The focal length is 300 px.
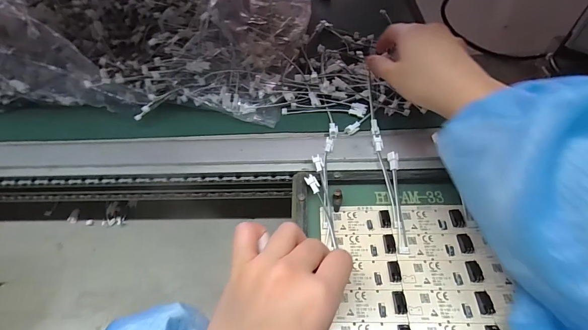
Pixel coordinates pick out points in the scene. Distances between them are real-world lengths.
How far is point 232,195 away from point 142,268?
15.3 centimetres

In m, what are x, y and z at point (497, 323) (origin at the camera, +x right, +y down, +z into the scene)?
(0.154, 0.120, 0.228)

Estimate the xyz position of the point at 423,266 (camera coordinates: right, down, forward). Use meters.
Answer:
(0.111, 0.087, 0.258)

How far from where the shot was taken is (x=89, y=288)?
367 millimetres

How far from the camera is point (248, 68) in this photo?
39.3 cm

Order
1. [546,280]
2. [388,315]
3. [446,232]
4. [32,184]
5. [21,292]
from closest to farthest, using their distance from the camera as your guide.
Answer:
[546,280] < [388,315] < [446,232] < [32,184] < [21,292]

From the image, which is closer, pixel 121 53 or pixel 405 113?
pixel 405 113

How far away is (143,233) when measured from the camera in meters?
0.403

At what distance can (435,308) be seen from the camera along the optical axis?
239 millimetres

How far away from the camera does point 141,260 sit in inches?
15.05

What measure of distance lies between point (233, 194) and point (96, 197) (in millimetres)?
164

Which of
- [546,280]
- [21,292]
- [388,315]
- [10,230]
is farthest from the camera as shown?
[10,230]

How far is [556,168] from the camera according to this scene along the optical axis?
17.6 cm

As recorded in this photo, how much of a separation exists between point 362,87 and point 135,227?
13.81 inches

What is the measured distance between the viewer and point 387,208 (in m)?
0.288

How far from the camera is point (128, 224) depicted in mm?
410

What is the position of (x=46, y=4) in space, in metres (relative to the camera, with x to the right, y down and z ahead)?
(-0.349, -0.226, 0.424)

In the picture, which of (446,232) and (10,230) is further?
(10,230)

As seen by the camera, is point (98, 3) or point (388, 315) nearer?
point (388, 315)

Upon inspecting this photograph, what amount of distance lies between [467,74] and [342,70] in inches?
7.10

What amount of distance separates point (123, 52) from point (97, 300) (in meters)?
0.315

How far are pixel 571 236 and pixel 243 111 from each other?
11.73 inches

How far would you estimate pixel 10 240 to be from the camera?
0.406 meters
